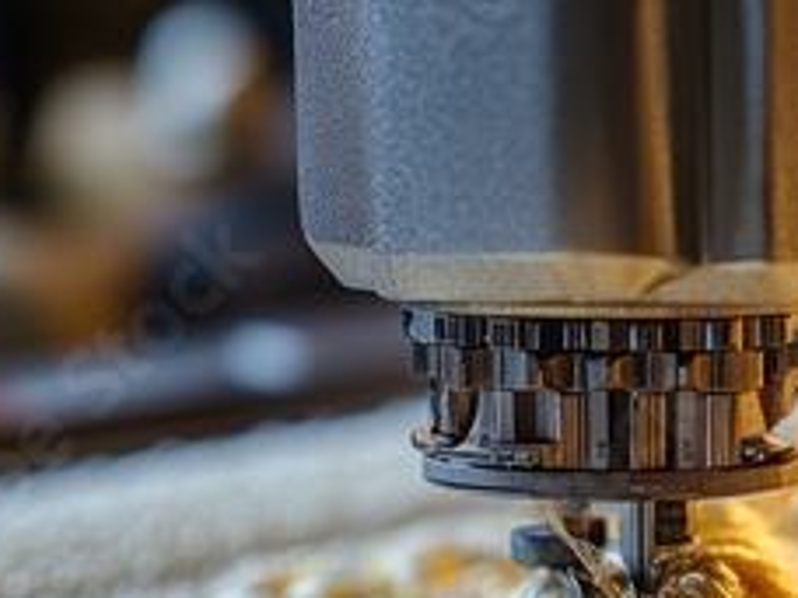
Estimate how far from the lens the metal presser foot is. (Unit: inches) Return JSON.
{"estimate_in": 11.4}
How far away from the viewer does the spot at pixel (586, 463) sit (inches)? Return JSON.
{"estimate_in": 10.8}
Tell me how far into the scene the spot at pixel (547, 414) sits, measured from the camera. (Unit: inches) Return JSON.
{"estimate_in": 10.8}
